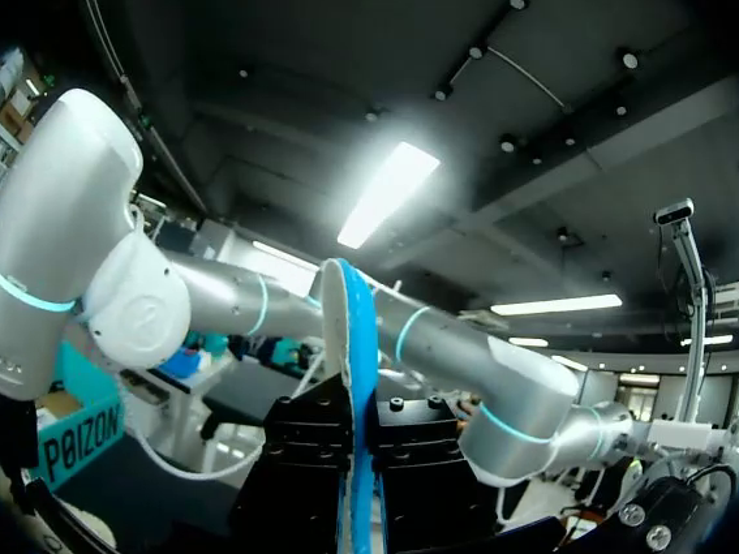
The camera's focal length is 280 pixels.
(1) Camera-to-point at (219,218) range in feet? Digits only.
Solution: 13.4
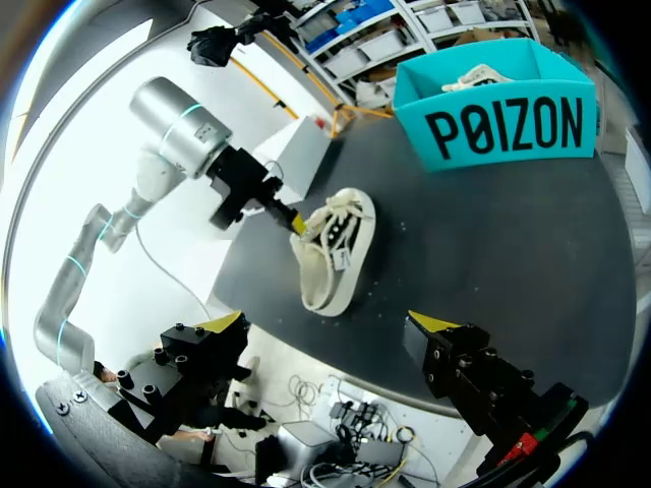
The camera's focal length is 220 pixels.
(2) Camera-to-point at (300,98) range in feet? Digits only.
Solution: 6.5
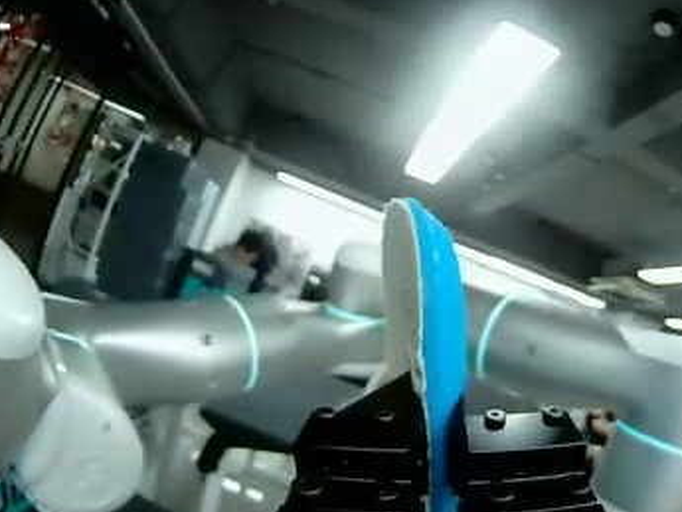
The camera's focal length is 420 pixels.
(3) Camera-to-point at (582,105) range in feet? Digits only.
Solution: 7.2
